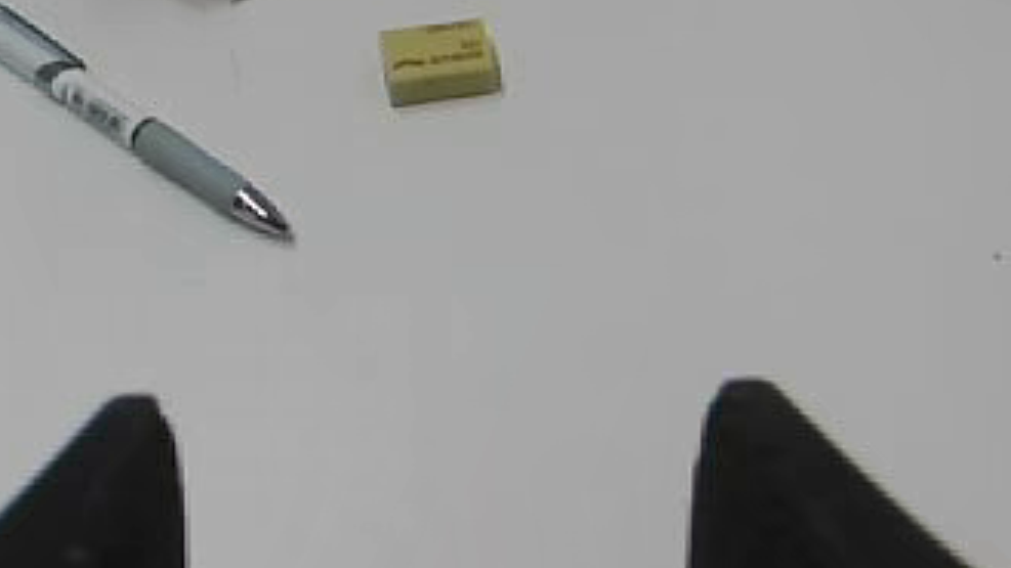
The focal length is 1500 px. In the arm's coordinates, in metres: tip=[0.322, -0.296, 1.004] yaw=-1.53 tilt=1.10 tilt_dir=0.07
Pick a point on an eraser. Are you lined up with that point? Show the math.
Eraser: at (440, 66)
Spot straight below the gripper: below the picture
Gap right in the picture ~ -0.006 m
Gap up in the picture ~ 0.245 m
Picture right, in the arm's axes = (cos(yaw), sin(yaw)) = (cos(-1.53), sin(-1.53)) = (0.041, -0.999)
Picture up, in the arm's axes = (-sin(yaw), cos(yaw)) = (0.999, 0.041)
Move = gap right * picture right + gap up * picture up = -0.006 * (0.041, -0.999) + 0.245 * (0.999, 0.041) = (0.245, 0.016) m
New position = tip + move = (0.322, -0.296) + (0.245, 0.016) = (0.567, -0.280) m
Length of the move = sqrt(0.245**2 + 0.016**2) = 0.246 m
Lined up (within 0.02 m)? 0.246 >= 0.02, so no
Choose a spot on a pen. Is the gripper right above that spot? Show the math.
Pen: at (106, 108)
Spot straight below the gripper: below the picture
Gap right in the picture ~ -0.103 m
Gap up in the picture ~ 0.234 m
Picture right, in the arm's axes = (cos(yaw), sin(yaw)) = (cos(-1.53), sin(-1.53)) = (0.041, -0.999)
Picture up, in the arm's axes = (-sin(yaw), cos(yaw)) = (0.999, 0.041)
Move = gap right * picture right + gap up * picture up = -0.103 * (0.041, -0.999) + 0.234 * (0.999, 0.041) = (0.230, 0.112) m
New position = tip + move = (0.322, -0.296) + (0.230, 0.112) = (0.552, -0.184) m
Length of the move = sqrt(0.230**2 + 0.112**2) = 0.256 m
Lined up (within 0.02 m)? 0.256 >= 0.02, so no
